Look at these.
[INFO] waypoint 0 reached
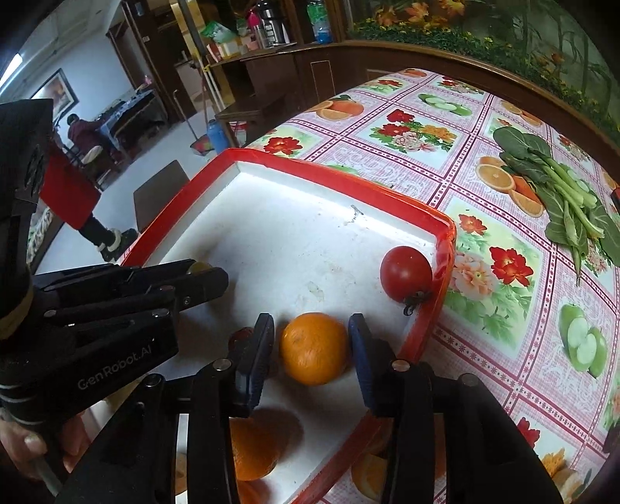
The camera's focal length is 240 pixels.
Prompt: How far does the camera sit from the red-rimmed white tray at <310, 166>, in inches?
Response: 6.4 inches

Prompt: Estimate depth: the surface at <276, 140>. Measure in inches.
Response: 9.5 inches

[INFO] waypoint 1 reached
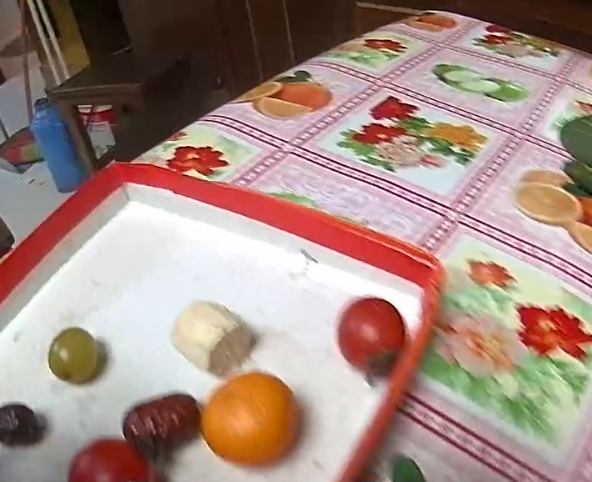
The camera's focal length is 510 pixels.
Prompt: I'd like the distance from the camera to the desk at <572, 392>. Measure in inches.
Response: 7.6 inches

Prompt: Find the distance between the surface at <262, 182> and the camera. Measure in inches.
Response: 12.6 inches

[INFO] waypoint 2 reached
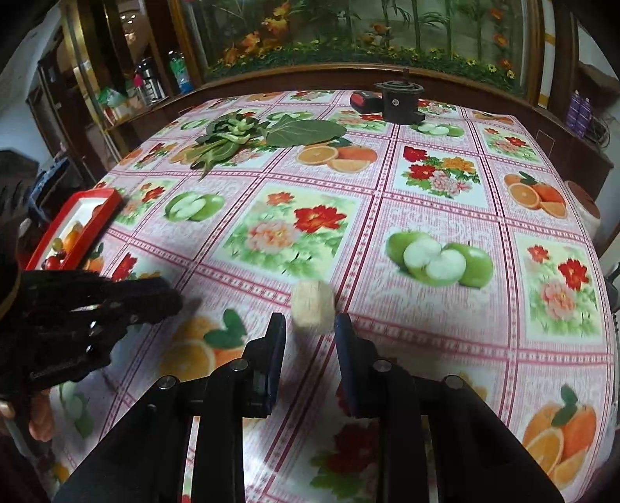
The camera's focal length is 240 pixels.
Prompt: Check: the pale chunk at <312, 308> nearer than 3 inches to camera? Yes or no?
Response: no

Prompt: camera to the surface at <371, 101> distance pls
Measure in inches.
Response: 12.8 inches

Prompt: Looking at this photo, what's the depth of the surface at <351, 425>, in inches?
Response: 3.9 inches

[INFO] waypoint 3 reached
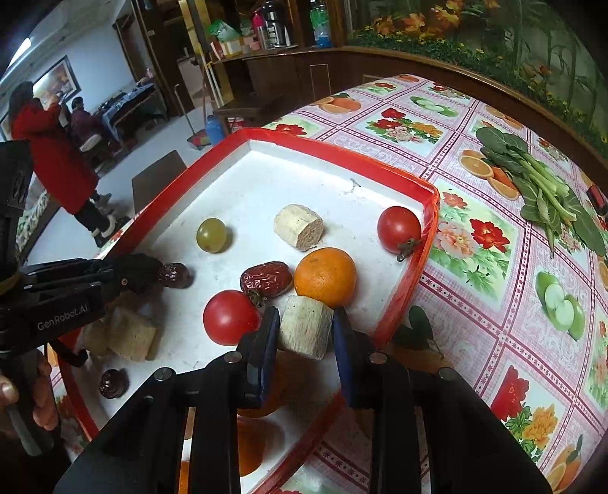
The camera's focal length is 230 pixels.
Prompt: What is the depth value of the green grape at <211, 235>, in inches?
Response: 6.1 inches

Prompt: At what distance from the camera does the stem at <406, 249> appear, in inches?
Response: 5.2 inches

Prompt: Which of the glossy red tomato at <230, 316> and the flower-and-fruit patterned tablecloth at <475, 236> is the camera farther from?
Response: the flower-and-fruit patterned tablecloth

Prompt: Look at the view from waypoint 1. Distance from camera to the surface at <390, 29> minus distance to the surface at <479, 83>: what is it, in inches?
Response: 3.8 inches

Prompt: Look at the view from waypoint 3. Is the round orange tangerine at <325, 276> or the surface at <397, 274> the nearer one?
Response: the round orange tangerine at <325, 276>

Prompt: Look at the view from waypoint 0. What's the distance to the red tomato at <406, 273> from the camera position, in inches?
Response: 4.5 inches

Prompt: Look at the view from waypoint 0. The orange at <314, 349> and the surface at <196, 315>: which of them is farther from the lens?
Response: the surface at <196, 315>

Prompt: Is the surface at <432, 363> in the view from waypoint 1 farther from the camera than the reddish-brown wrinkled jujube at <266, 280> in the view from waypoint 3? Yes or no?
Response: yes

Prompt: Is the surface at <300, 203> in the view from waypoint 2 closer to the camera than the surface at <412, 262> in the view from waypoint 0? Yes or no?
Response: no

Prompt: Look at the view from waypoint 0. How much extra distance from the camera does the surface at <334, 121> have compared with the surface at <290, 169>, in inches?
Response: 2.8 inches

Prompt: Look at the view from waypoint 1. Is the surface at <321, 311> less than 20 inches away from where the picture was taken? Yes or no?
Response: yes

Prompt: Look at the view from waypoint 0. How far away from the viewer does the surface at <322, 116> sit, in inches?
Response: 10.1 inches

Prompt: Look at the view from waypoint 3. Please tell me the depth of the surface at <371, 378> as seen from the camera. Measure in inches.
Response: 2.8 inches

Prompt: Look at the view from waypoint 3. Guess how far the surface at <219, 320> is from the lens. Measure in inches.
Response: 4.5 inches

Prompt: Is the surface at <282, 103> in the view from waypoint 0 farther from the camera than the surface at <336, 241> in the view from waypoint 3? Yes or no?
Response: yes

